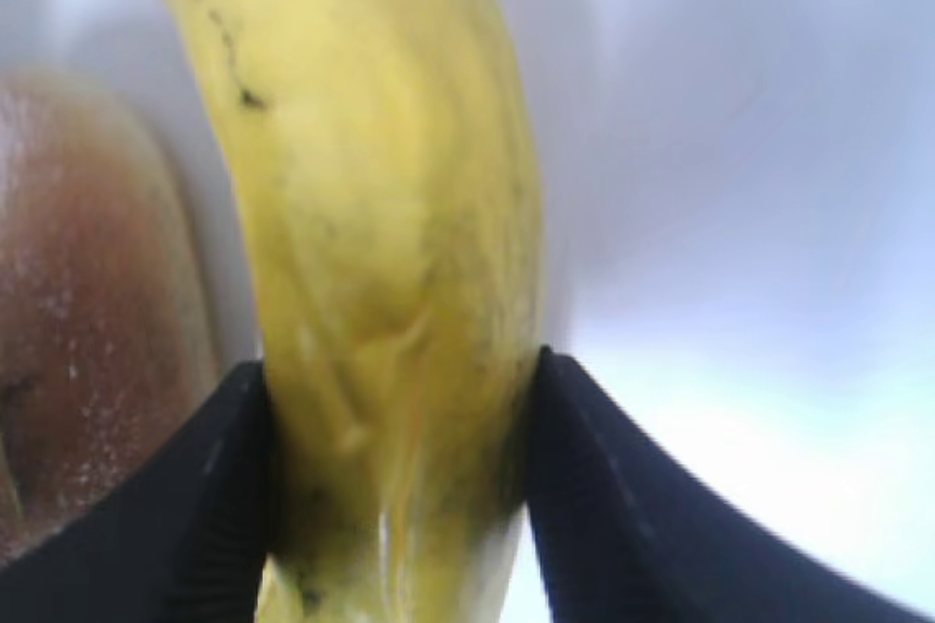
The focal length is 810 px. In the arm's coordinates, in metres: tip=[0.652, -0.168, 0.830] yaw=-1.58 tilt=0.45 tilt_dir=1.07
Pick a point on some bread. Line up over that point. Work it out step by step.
Bread: at (37, 258)
Going straight down, the gripper lands at: (402, 414)
Offset right in the image ≈ -0.058 m
Offset up in the image ≈ 0.021 m
Image right, in the arm's axes = (cos(yaw), sin(yaw)) = (cos(-1.58), sin(-1.58)) = (-0.009, -1.000)
Image up, in the arm's axes = (-sin(yaw), cos(yaw)) = (1.000, -0.009)
Move = offset right × image right + offset up × image up = -0.058 × (-0.009, -1.000) + 0.021 × (1.000, -0.009) = (0.022, 0.058) m
Goal = tip + move = (0.652, -0.168) + (0.022, 0.058) = (0.674, -0.110) m
Distance to move = √(0.022² + 0.058²) = 0.062 m
Already lined up (within 0.02 m)? 0.062 ≥ 0.02, so no
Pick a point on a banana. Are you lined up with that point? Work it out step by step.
Banana: at (331, 0)
Going straight down, the gripper lands at: (402, 414)
Offset right in the image ≈ 0.001 m
Offset up in the image ≈ 0.058 m
Image right, in the arm's axes = (cos(yaw), sin(yaw)) = (cos(-1.58), sin(-1.58)) = (-0.009, -1.000)
Image up, in the arm's axes = (-sin(yaw), cos(yaw)) = (1.000, -0.009)
Move = offset right × image right + offset up × image up = 0.001 × (-0.009, -1.000) + 0.058 × (1.000, -0.009) = (0.058, -0.002) m
Goal = tip + move = (0.652, -0.168) + (0.058, -0.002) = (0.710, -0.170) m
Distance to move = √(0.058² + (-0.002)²) = 0.058 m
Lined up (within 0.02 m)? 0.058 ≥ 0.02, so no
